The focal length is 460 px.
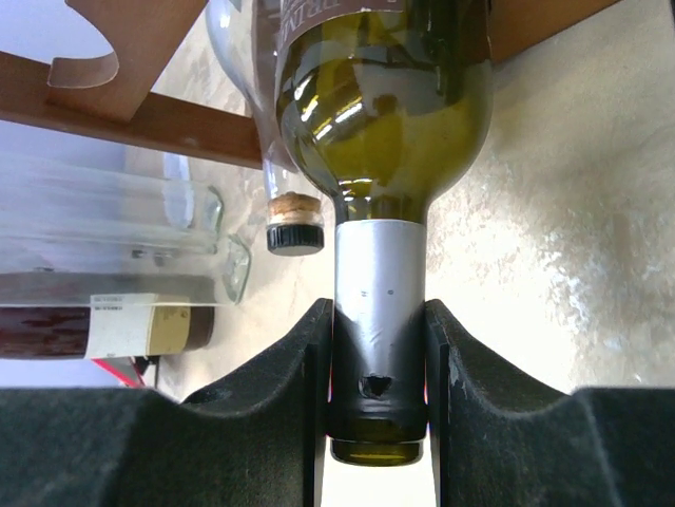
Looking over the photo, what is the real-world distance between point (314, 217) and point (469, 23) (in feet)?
0.407

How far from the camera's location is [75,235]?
367 mm

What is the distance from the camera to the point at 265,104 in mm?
240

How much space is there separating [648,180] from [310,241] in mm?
150

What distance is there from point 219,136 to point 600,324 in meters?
0.239

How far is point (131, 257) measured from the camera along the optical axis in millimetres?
409

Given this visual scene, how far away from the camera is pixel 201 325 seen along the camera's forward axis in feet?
1.483

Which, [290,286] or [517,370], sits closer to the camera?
[517,370]

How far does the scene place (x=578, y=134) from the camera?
0.164m

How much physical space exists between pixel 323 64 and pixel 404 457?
0.367 ft

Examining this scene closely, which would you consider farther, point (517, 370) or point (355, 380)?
point (355, 380)

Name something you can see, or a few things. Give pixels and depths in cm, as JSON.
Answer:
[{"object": "green wine bottle", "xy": [382, 95], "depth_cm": 12.7}]

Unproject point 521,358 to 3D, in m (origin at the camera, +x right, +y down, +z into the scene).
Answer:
(0.074, 0.042, 0.178)

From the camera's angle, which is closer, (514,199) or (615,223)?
(615,223)

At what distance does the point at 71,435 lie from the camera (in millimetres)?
34

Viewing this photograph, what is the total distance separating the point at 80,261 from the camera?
0.380 metres

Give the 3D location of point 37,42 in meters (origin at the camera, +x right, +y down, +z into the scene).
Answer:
(-0.402, -0.283, 0.660)

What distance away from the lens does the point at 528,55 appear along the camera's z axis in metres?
0.184
